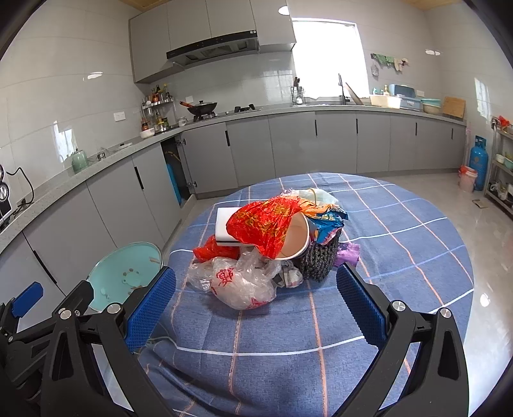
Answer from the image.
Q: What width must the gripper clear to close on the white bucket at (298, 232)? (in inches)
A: 1.1 in
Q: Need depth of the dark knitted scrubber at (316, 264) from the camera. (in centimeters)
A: Depth: 22.7 cm.
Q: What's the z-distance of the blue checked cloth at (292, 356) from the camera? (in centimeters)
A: That's 16.0 cm.
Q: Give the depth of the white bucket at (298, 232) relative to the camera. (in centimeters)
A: About 21.8 cm.
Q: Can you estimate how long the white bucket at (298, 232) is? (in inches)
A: I'd put the white bucket at (298, 232) at 2.0 in.
